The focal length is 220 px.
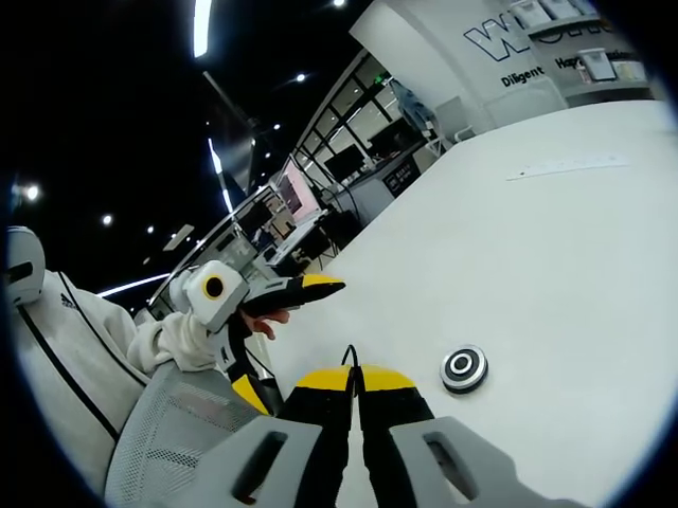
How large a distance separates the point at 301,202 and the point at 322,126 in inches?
178.53

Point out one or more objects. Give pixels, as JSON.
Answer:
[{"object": "ring", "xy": [348, 355]}]

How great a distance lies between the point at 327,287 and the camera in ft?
0.79

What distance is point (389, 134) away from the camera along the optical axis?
2989 mm

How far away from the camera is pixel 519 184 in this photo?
32.1 centimetres

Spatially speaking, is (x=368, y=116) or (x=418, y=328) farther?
(x=368, y=116)

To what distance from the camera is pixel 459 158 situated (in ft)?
2.32

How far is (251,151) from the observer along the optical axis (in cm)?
58.7

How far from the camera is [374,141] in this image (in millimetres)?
3317

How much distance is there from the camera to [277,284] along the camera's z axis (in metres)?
0.26

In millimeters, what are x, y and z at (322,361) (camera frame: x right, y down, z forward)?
(-41, 153, 312)

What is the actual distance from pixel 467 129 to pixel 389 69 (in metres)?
1.19

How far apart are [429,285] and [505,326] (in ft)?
0.46

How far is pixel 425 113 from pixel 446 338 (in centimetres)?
249.5

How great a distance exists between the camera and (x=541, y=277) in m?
0.17

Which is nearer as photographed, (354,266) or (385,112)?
(354,266)

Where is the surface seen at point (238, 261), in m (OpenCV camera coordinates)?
(-2.746, 0.050, 5.088)
